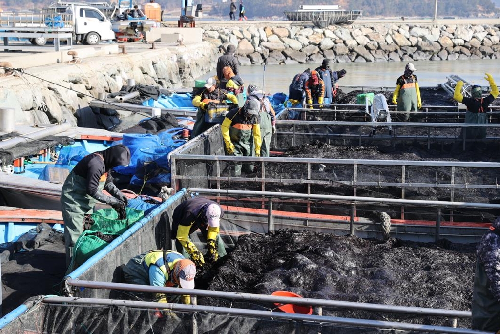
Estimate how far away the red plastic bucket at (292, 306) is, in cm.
549.6
